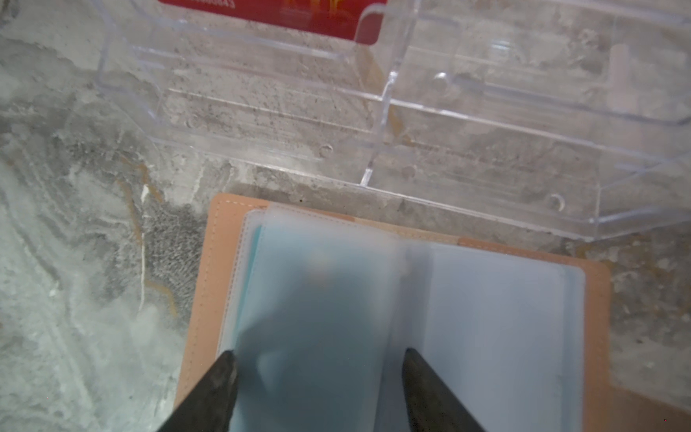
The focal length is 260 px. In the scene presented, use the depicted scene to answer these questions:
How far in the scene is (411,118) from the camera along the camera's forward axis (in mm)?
123

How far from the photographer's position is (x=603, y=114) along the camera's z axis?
0.129 metres

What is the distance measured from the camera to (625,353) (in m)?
0.117

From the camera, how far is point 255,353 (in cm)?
9.9

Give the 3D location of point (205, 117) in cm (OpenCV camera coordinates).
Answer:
(-6.5, -4.3, 11.6)

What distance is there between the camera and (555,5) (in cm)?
13.5

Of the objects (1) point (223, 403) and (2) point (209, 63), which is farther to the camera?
(2) point (209, 63)

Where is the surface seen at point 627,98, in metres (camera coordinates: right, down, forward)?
(0.126, -0.049, 0.131)

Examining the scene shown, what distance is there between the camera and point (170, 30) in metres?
0.120

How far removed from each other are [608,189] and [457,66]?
0.082 meters

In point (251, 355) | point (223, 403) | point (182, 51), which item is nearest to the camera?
point (223, 403)

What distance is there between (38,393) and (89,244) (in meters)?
0.059

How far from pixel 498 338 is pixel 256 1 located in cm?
14.8

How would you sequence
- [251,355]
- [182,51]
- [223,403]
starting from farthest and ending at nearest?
[182,51] > [251,355] > [223,403]

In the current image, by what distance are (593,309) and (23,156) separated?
257 mm

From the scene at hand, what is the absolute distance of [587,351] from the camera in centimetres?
11.5

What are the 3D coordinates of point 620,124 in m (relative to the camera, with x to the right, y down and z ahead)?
(0.121, -0.038, 0.129)

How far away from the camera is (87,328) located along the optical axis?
0.333ft

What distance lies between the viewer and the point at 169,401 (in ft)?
0.330

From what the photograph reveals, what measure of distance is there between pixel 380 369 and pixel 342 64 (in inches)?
4.87

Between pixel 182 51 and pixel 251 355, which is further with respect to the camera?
pixel 182 51

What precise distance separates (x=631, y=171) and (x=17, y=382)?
273 millimetres

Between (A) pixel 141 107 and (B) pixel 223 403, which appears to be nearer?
(B) pixel 223 403
